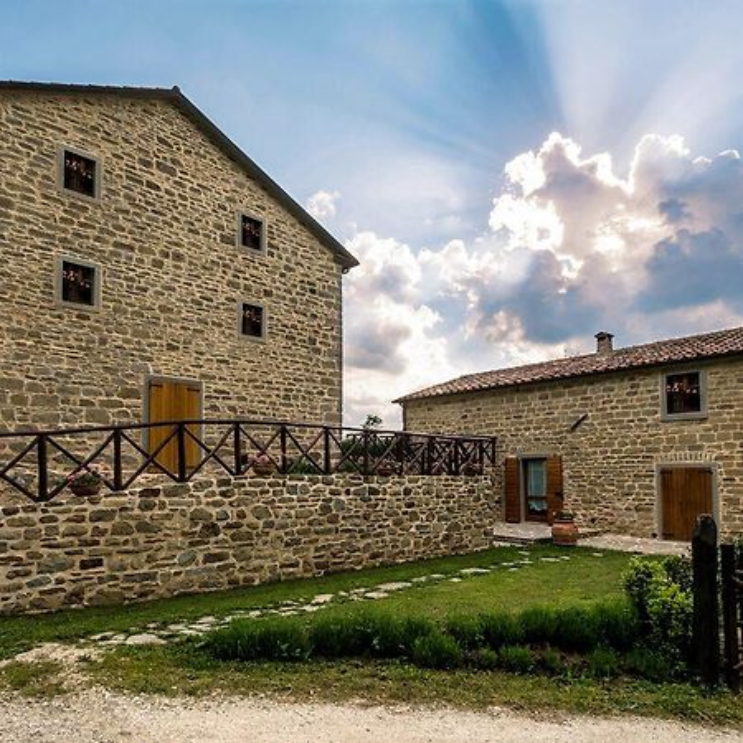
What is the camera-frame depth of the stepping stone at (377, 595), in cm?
888.3
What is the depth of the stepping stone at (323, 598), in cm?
861.7
